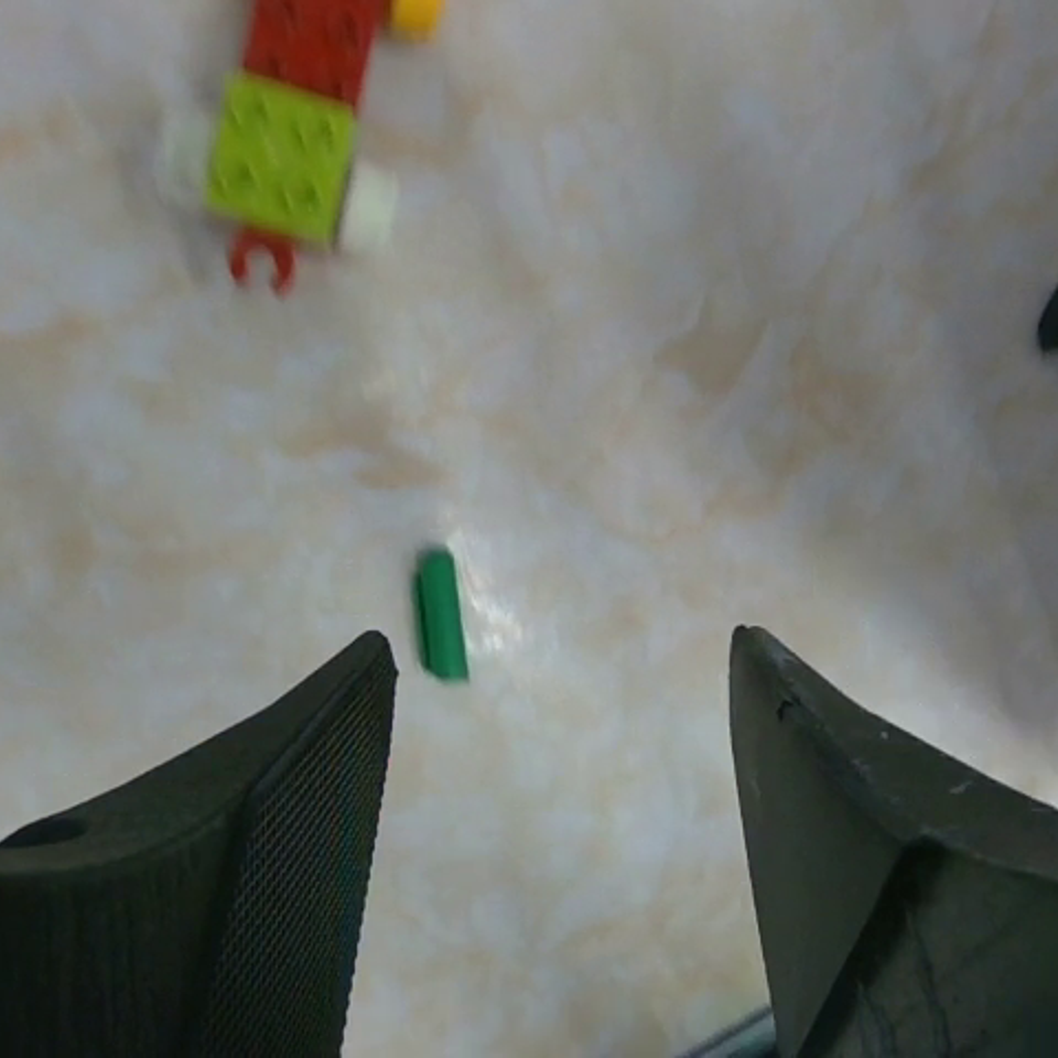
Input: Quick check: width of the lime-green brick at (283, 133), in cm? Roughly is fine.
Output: Just about 3 centimeters.
